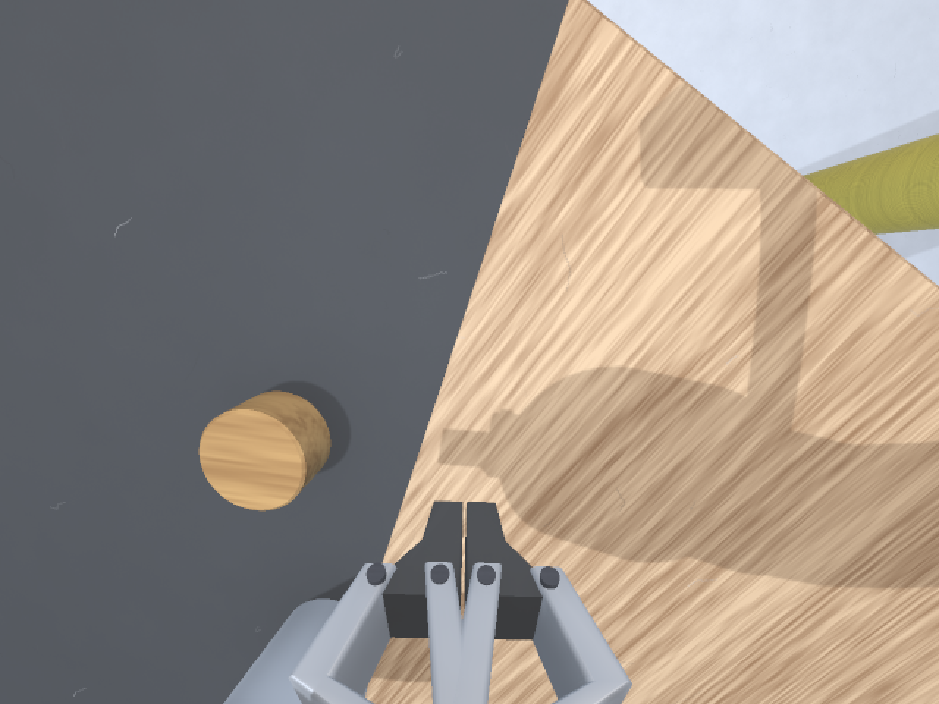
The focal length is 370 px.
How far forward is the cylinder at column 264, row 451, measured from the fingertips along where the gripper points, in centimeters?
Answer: 2.8 centimeters.
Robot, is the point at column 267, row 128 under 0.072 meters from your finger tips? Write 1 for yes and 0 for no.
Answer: 0
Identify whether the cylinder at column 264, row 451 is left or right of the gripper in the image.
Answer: Left.
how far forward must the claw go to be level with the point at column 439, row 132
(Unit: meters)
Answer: 0.078 meters.
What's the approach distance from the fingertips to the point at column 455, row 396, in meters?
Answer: 0.049 meters.
